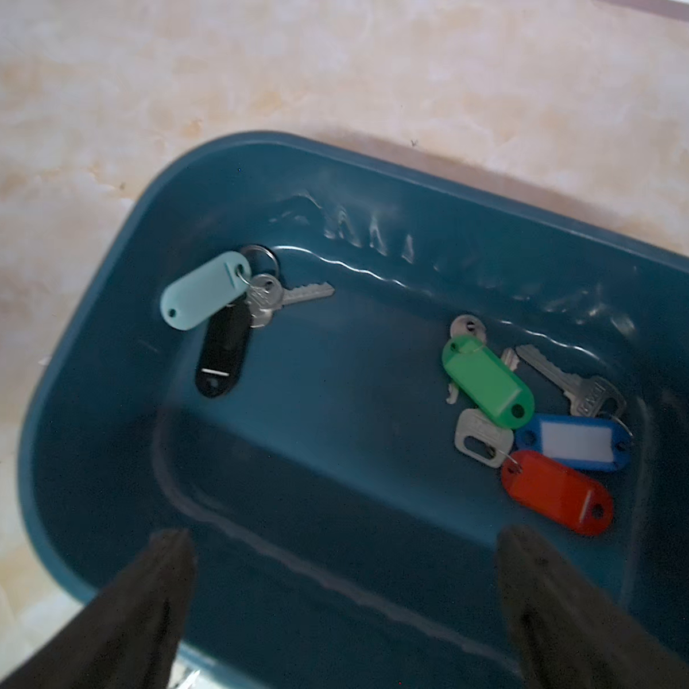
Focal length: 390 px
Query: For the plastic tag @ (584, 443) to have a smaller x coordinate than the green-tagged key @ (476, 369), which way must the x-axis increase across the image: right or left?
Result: Left
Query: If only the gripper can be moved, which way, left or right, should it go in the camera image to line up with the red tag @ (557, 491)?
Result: Right
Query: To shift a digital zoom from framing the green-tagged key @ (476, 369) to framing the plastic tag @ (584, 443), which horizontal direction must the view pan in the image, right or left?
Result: Right
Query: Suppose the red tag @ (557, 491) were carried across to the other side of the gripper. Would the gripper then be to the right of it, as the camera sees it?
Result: Yes
